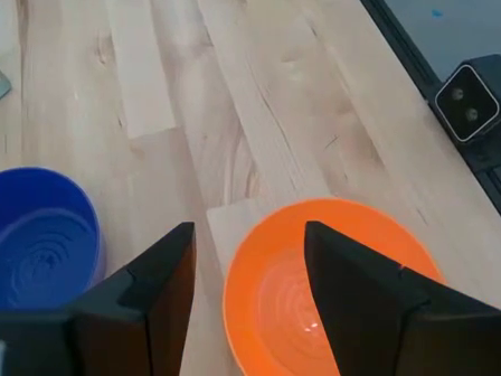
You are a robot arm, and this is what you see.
gap between jaw tips and the orange bowl located at (273, 323)?
A) 81 millimeters B) 137 millimeters C) 231 millimeters
B
how much left or right till im lined up with the blue bowl located at (9, 254)
A) left: 164 millimeters B) right: 164 millimeters
A
How much farther forward along the gripper's axis is the blue bowl located at (9, 254) than the fingertips?
A) 226 millimeters B) 131 millimeters C) 392 millimeters
B
